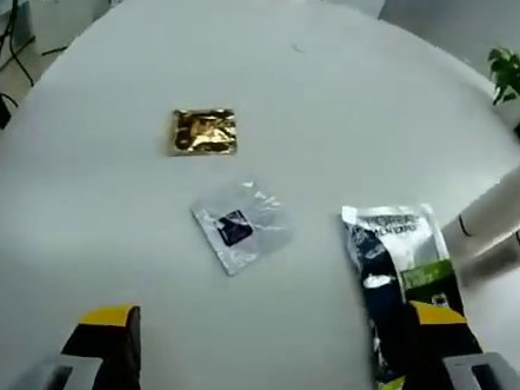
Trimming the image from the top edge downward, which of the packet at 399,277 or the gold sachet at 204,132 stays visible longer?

the packet

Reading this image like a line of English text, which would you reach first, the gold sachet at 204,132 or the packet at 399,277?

the gold sachet

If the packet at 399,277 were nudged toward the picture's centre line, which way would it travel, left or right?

left

